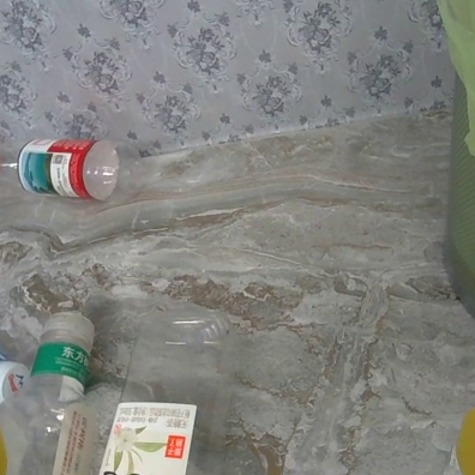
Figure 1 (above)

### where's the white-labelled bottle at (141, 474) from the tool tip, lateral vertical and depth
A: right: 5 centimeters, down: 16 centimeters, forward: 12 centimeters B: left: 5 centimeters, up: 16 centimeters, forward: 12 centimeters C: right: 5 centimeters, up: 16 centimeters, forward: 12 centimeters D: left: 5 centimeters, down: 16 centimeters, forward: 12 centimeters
D: left: 5 centimeters, down: 16 centimeters, forward: 12 centimeters

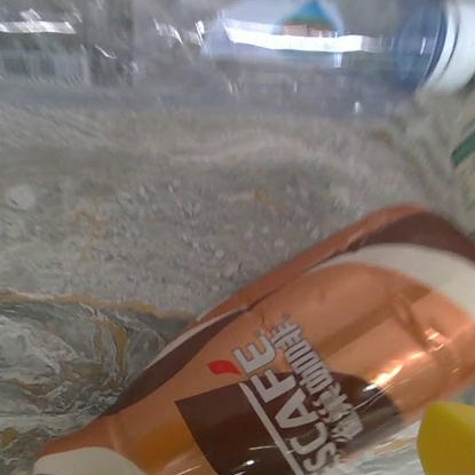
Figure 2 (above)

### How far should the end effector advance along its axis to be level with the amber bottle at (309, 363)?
2 centimeters

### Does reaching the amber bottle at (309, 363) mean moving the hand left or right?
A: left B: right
B: right

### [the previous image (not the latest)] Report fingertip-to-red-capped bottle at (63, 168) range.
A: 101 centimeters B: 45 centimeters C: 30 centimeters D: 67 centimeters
B: 45 centimeters

